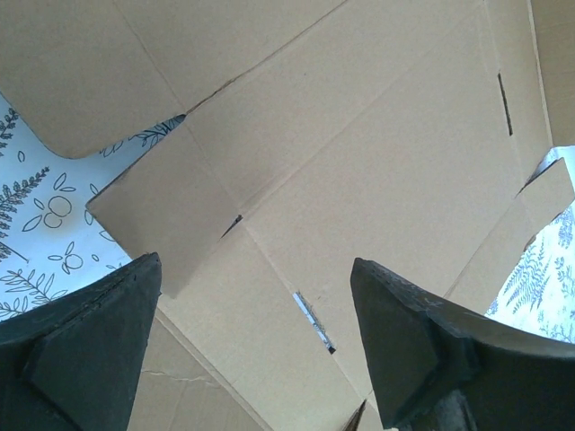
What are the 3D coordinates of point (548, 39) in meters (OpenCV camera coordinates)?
(0.225, -0.152, 0.349)

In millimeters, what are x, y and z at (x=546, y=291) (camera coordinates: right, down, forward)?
(308, 91, 477)

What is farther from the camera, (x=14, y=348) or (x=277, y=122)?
(x=277, y=122)

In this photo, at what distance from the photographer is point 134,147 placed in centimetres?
16.4

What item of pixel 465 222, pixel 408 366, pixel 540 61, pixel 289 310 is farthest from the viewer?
pixel 540 61

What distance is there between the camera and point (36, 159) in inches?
5.62

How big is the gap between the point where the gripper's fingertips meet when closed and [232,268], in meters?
0.054

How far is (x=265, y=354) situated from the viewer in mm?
222

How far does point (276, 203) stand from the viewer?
21.1 cm

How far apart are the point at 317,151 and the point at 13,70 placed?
14.8 cm

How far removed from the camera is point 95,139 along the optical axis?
0.148 metres

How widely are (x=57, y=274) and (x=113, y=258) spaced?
0.075 ft

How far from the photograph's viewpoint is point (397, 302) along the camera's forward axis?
102 mm

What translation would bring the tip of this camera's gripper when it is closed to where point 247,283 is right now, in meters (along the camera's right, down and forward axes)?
(-0.009, 0.016, 0.058)

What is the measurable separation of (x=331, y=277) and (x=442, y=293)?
130 millimetres

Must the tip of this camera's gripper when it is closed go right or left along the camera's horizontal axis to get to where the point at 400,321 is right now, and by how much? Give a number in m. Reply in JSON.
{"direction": "right", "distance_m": 0.041}

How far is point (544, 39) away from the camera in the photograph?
35.0 cm

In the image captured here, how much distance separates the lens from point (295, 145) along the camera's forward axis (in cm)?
21.3

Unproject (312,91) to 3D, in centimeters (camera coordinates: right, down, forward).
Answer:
(1.3, -6.8, 21.4)

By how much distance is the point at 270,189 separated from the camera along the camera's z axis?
0.207 meters

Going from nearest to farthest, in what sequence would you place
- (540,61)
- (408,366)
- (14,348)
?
1. (14,348)
2. (408,366)
3. (540,61)

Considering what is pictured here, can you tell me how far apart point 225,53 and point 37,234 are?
0.114 metres

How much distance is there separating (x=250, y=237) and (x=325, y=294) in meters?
0.071

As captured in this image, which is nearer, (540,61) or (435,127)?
(435,127)

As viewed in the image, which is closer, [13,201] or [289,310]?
[13,201]

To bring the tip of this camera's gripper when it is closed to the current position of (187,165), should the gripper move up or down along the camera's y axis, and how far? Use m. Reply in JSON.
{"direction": "up", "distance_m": 0.043}

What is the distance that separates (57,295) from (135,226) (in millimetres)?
44
